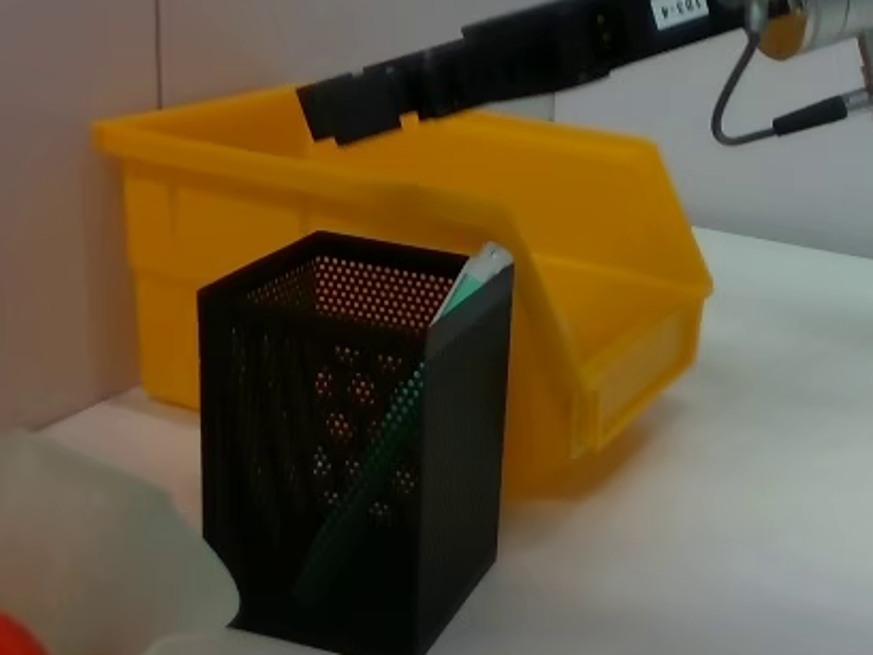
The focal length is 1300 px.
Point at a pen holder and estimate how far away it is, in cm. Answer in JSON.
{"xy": [351, 406], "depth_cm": 36.9}
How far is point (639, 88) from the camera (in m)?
0.911
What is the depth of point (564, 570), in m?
0.455
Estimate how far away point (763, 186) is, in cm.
90.4
